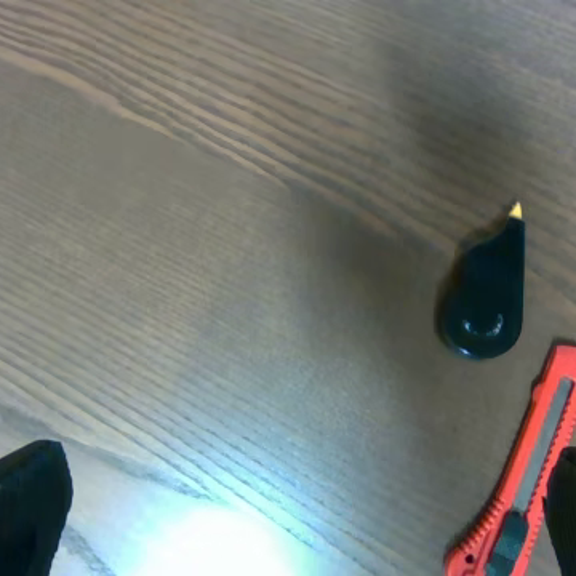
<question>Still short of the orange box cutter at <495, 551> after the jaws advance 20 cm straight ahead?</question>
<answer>No</answer>
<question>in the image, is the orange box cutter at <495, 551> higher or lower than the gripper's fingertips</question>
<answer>Lower</answer>
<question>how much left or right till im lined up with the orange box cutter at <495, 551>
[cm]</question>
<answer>Right 10.2 cm</answer>
